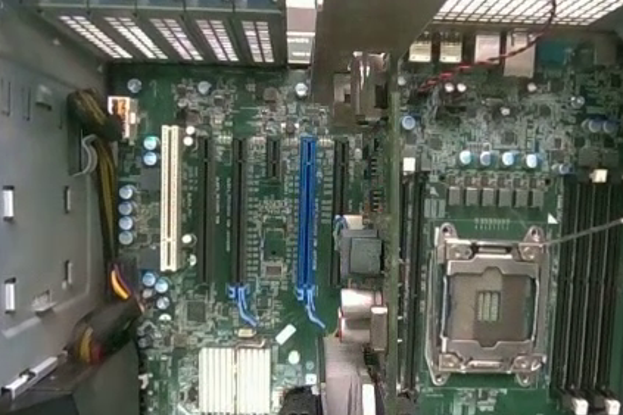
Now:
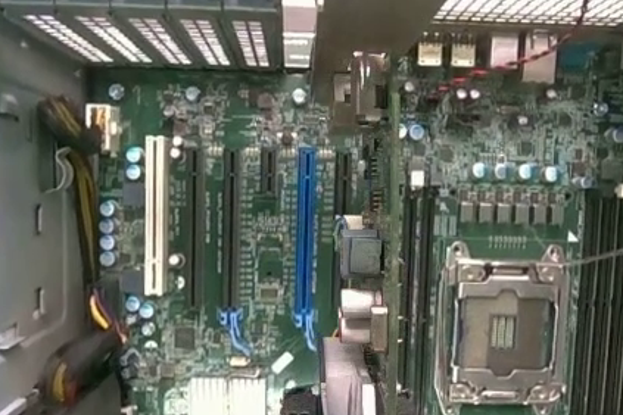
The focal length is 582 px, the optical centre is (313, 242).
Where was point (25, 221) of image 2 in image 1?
[57, 199]
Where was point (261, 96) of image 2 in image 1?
[266, 89]
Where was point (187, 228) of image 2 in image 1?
[199, 211]
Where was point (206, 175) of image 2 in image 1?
[217, 162]
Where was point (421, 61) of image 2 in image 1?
[412, 57]
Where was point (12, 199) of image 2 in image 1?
[46, 179]
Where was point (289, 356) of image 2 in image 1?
[292, 328]
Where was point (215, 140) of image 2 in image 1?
[225, 130]
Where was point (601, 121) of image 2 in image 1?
[578, 112]
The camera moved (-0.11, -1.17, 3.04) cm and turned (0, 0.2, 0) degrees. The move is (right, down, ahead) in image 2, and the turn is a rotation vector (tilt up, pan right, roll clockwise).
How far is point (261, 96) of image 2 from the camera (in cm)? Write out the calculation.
Same point in image 1: (266, 89)
Lens distortion: small
Without the rotation = (266, 89) rotated by (0, -0.2, 0) degrees = (264, 89)
Shift in y = 89 − 96 = -7 px, too small to triangulate
Depth by eye ≈ 31.9 cm
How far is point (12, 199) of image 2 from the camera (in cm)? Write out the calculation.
Same point in image 1: (46, 179)
Lens distortion: small
Without the rotation = (46, 179) rotated by (0, -0.2, 0) degrees = (44, 179)
Shift in x = 44 − 12 = 32 px
Pixels from centre = 44 − 313 = -269 px
Depth = (focal length × move right − pixels from centre × move ahead) ÷ shift = (582 × (-0.11) − (-269) × 3.04) ÷ 32 = (-64.02 − (-817.76)) ÷ 32 = 753.74 ÷ 32 = 23.6 cm
